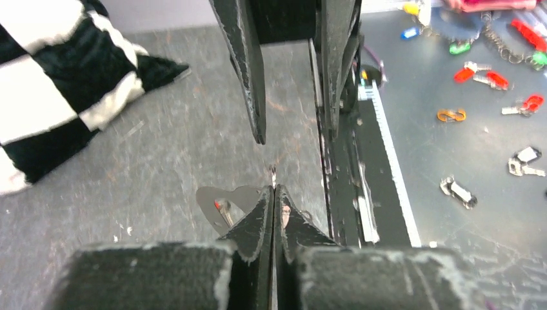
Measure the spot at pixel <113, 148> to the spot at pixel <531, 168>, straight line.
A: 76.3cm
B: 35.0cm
A
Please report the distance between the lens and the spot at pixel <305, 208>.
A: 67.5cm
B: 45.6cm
B
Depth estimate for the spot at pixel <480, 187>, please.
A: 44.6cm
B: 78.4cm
A
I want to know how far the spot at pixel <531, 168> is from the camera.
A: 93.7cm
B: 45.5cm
B
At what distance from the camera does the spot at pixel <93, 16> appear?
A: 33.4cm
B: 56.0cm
B
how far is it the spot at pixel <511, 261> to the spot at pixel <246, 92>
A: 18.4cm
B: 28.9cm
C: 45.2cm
C
